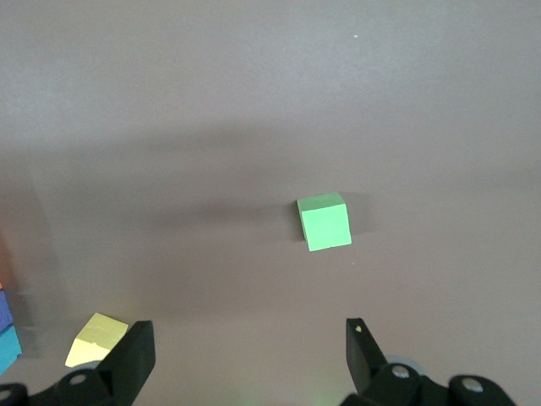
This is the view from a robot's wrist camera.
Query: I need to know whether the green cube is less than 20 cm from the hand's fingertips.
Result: No.
